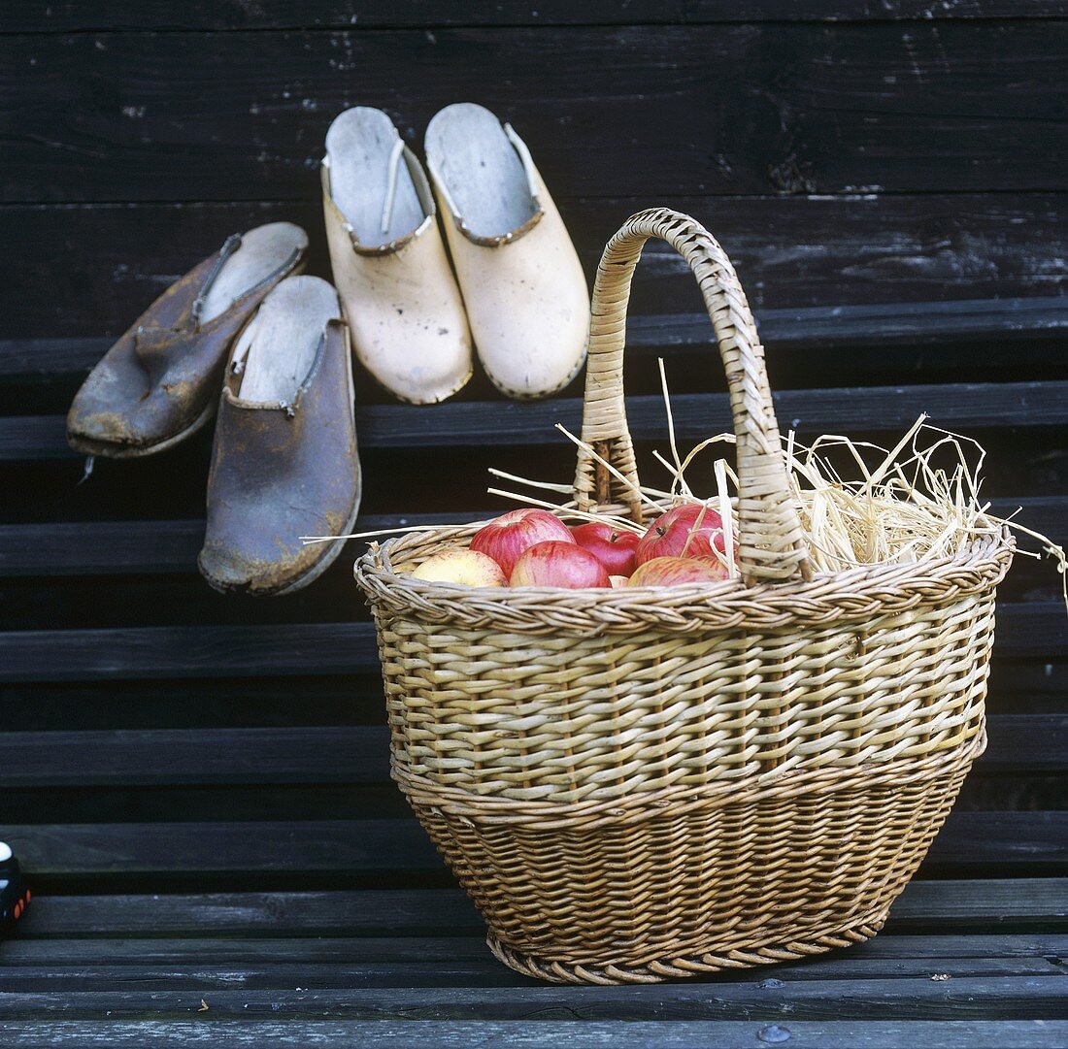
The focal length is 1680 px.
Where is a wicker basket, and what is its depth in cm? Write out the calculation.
Location: (682, 712)
Endpoints: (569, 978), (729, 264)
Apparent size = √((729 − 569)² + (978 − 264)²) = 732 px
Real size ≈ 44.8 cm
Distance = focal length × real size / apparent size = 1680 × 44.8 / 732 = 102.8 cm
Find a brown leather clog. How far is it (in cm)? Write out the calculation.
Location: (283, 447)
Endpoints: (262, 595), (309, 277)
Apparent size = √((309 − 262)² + (595 − 277)²) = 321 px
Real size ≈ 24.2 cm
Distance = focal length × real size / apparent size = 1680 × 24.2 / 321 = 126.7 cm
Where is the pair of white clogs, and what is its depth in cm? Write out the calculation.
Location: (484, 252)
Endpoints: (356, 107), (541, 395)
Apparent size = √((541 − 356)² + (395 − 107)²) = 342 px
Real size ≈ 27.0 cm
Distance = focal length × real size / apparent size = 1680 × 27.0 / 342 = 132.6 cm
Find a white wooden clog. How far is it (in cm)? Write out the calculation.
Location: (392, 260)
Endpoints: (350, 109), (430, 402)
Apparent size = √((430 − 350)² + (402 − 109)²) = 304 px
Real size ≈ 24.0 cm
Distance = focal length × real size / apparent size = 1680 × 24.0 / 304 = 132.6 cm
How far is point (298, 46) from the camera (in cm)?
136.7
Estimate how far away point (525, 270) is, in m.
1.31
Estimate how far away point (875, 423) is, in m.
1.35
